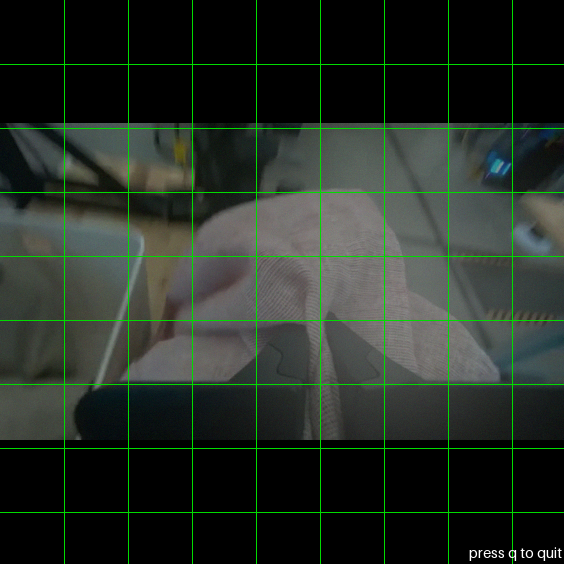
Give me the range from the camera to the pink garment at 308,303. Looks like 9.4 centimetres.
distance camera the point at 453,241 It's roughly 199.9 centimetres from the lens.
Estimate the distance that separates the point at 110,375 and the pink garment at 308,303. Around 21.7 centimetres.
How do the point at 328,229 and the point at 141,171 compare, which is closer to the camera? That's the point at 328,229.
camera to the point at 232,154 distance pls Somewhere near 34.4 centimetres.
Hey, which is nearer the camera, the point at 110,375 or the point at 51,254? I'd say the point at 110,375.
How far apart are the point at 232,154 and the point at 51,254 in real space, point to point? 23.2 centimetres or so.
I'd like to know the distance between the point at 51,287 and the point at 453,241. Estimated: 224.9 centimetres.
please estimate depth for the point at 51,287 Depth: 31.8 centimetres.
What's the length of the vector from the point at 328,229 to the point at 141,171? Roughly 66.8 centimetres in a straight line.
